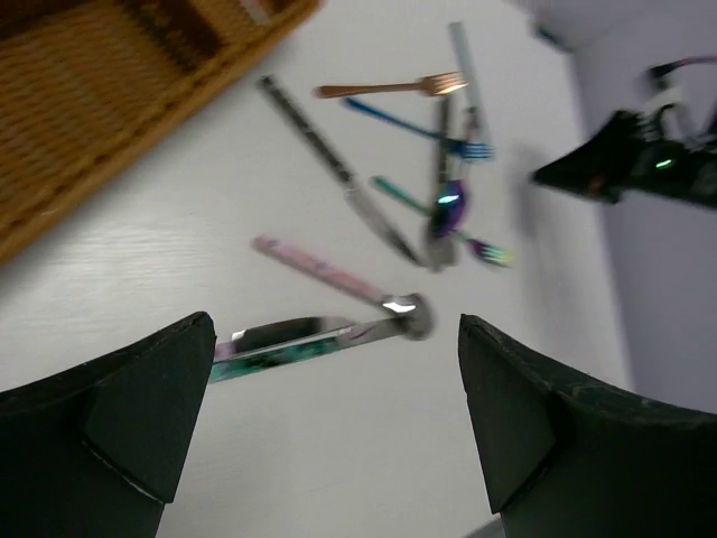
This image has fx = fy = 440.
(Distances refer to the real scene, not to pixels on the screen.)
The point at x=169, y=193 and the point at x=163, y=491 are 0.25 m apart.
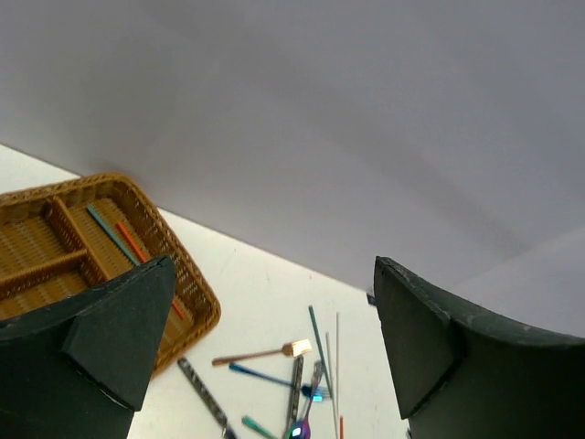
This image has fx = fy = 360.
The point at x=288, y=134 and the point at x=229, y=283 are 0.30 m apart.
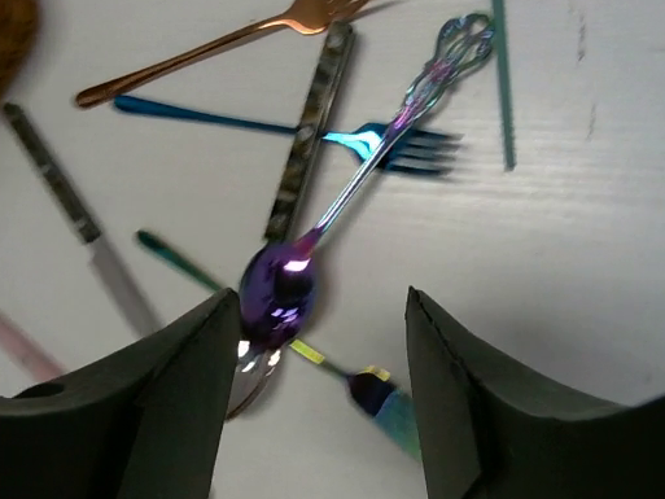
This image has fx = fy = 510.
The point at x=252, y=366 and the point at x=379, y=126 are 0.14 m apart.
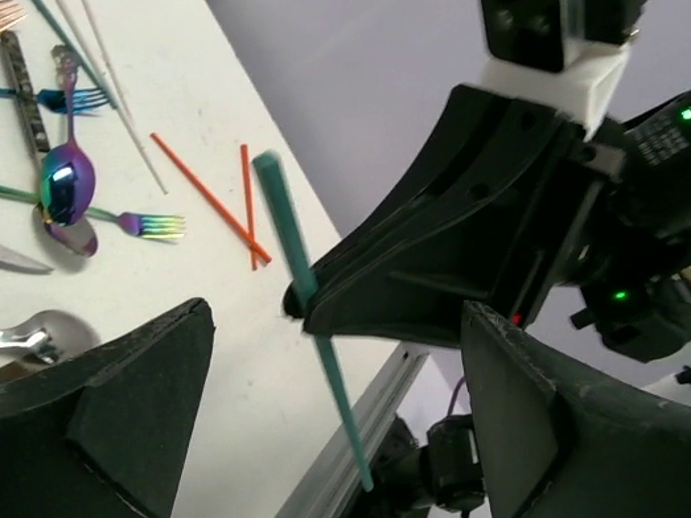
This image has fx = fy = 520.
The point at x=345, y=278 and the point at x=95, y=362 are 0.09 m apart.
